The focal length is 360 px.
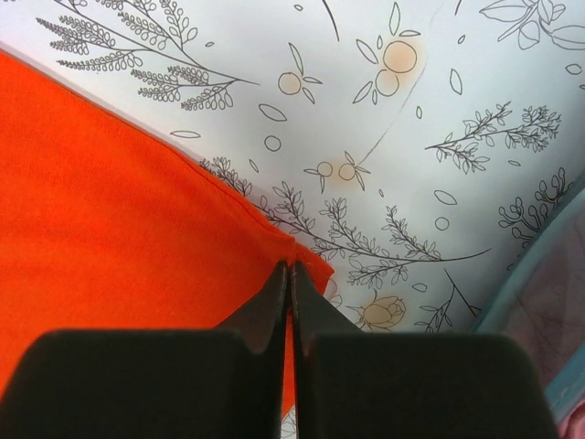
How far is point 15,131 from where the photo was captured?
12.9 centimetres

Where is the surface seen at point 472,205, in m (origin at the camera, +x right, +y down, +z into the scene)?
(0.076, -0.008, 0.151)

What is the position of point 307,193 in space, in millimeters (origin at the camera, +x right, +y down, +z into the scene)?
(6, -12, 145)

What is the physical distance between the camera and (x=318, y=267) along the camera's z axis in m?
0.154

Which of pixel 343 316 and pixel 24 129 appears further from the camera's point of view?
pixel 24 129

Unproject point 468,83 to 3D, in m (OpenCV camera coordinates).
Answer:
(0.068, -0.054, 0.137)

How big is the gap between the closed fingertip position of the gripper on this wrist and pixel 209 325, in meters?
0.043

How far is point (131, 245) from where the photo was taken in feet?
0.467

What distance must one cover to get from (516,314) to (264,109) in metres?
0.121

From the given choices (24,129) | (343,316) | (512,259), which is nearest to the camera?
(343,316)

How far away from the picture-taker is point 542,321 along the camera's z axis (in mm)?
123

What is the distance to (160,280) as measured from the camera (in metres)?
0.147

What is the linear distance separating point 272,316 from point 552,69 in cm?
14.3

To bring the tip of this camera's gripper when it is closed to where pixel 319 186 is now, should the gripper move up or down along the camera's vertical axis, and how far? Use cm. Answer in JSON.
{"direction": "up", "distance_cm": 3.4}

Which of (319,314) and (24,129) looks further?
(24,129)

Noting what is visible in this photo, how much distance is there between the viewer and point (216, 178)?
0.141 metres

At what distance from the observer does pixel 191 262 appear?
0.481 ft

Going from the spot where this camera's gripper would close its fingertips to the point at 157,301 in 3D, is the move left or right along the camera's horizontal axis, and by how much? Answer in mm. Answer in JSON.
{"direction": "left", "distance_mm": 55}

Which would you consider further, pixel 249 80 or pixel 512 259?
pixel 512 259

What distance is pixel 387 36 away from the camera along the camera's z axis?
131 millimetres

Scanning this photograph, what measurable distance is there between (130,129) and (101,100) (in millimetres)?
14

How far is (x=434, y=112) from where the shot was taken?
0.140 meters

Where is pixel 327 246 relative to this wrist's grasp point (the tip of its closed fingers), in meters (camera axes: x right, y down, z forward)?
(0.016, -0.009, 0.003)

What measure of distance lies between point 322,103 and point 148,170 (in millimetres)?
71

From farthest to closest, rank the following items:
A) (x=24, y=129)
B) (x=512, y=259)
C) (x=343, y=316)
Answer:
(x=512, y=259) → (x=24, y=129) → (x=343, y=316)

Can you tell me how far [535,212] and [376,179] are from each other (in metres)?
0.073

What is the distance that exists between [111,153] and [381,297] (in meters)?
0.126
